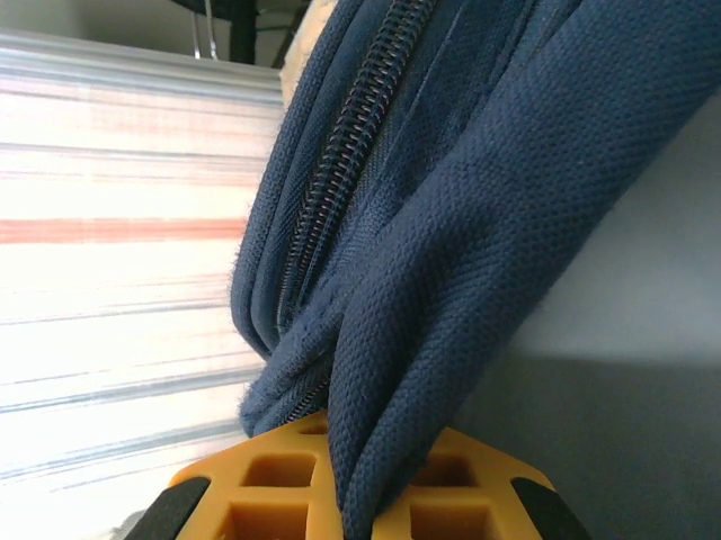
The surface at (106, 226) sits 23 in from the camera.
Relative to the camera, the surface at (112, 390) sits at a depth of 22 in.
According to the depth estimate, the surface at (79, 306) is 22 in from the camera.
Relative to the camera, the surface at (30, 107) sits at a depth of 22 in.
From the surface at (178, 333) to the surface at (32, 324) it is 7 in.
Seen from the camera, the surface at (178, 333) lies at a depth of 23 in.
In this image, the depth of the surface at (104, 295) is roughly 22 in.
